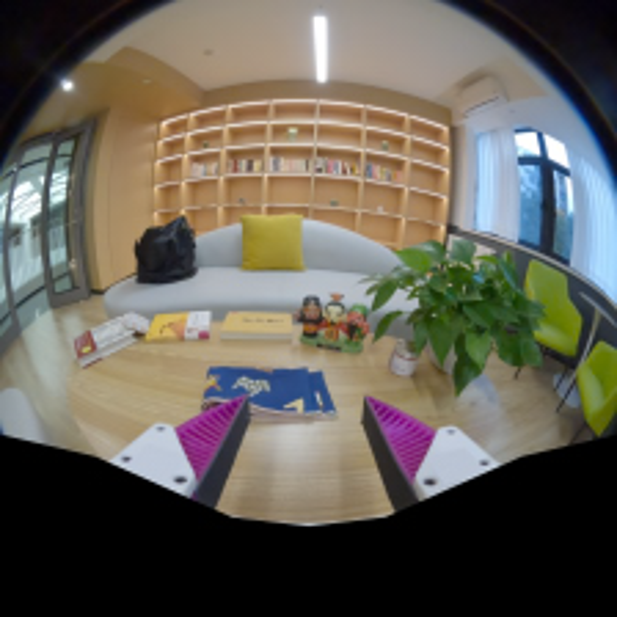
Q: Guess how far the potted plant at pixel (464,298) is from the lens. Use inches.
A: Approximately 15.7 inches.
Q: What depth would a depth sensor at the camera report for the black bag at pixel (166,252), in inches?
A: Estimated at 42.7 inches.
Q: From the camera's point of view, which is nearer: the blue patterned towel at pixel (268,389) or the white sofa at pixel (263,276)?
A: I'd say the blue patterned towel.
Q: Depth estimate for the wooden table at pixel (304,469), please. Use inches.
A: It's about 12.4 inches away.
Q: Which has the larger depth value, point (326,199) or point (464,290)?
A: Point (326,199) is deeper.
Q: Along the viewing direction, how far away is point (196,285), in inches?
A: The camera is 45.8 inches from point (196,285).
